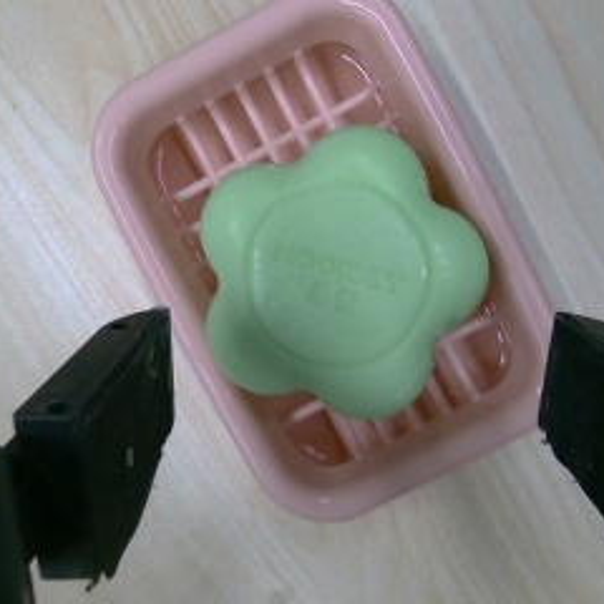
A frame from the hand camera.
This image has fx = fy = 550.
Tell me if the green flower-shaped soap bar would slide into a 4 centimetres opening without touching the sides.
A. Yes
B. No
B
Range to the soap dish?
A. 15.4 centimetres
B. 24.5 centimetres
A
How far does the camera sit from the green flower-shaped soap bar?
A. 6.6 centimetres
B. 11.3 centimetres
B
